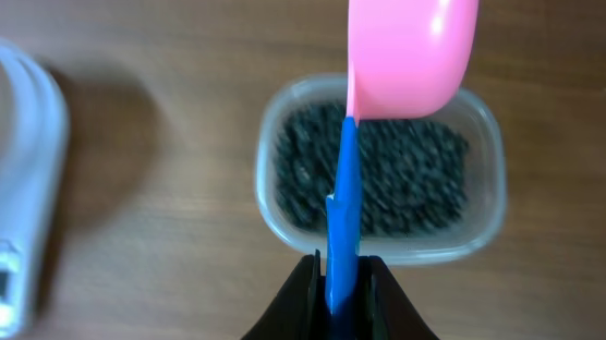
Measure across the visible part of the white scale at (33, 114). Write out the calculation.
Physical span ~ 19.8 cm
Opposite edges: (33, 60), (33, 314)
Span in pixels = 314 - 60 = 254 px
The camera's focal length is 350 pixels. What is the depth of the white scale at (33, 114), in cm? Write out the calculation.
Distance = focal length * physical span / span in pixels = 350 * 19.8 / 254 = 27.3 cm
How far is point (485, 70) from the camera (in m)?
0.329
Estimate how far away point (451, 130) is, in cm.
27.1
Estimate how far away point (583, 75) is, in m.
0.333
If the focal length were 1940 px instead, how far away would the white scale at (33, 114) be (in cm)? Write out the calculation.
Distance = focal length * physical span / span in pixels = 1940 * 19.8 / 254 = 151.2 cm
